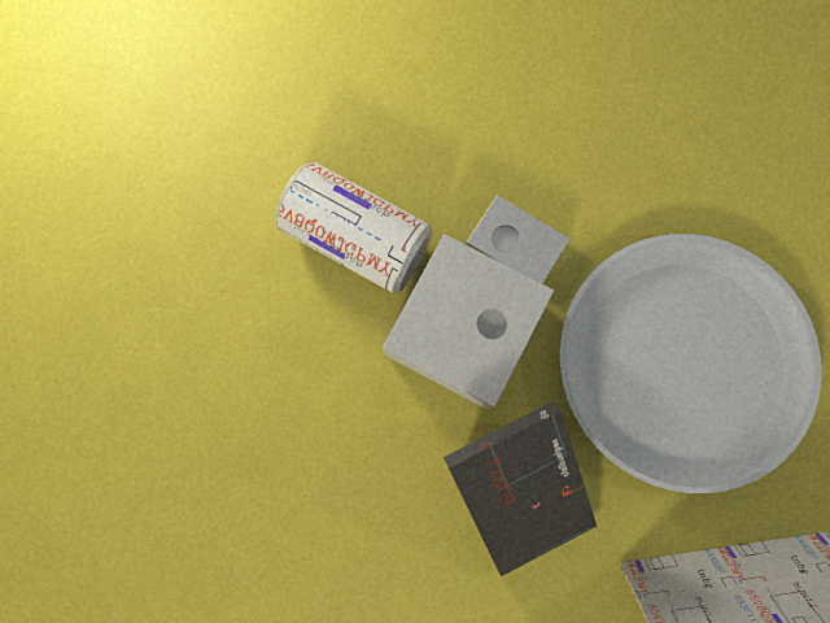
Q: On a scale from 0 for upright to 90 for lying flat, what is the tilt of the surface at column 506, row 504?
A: 48 degrees.
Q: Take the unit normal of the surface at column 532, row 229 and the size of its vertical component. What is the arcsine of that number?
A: 90 degrees.
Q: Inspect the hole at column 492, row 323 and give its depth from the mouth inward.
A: 8 mm.
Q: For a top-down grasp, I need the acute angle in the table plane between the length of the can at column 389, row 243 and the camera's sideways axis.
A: 30 degrees.
